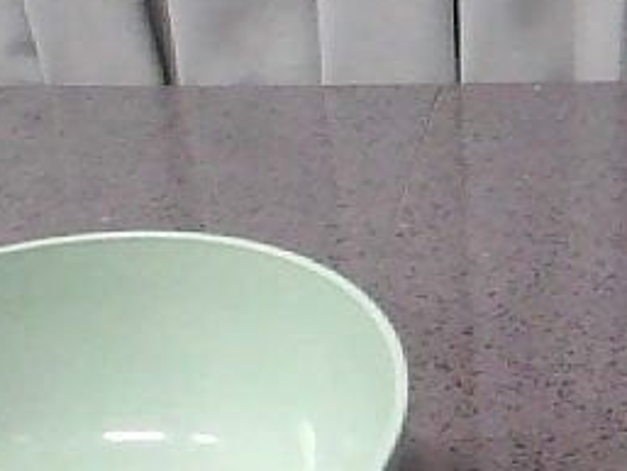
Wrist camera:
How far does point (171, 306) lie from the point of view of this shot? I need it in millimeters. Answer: 404mm.
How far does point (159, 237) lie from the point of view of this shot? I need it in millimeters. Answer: 401mm.
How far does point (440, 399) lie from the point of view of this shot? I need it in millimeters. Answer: 473mm.
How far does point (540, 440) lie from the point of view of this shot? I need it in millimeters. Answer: 443mm.
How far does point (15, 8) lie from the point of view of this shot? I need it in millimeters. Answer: 819mm.
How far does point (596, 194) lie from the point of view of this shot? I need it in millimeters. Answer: 622mm.
